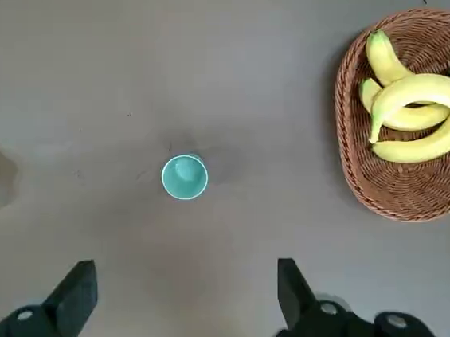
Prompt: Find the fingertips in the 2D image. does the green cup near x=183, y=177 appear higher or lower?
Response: Higher.

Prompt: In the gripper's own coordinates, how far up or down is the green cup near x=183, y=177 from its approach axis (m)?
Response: 0.042 metres down.

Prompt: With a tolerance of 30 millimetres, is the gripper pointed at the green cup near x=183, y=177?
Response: no

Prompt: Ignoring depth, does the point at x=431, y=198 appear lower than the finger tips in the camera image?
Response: No.

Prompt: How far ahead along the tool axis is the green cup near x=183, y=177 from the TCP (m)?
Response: About 0.436 metres.

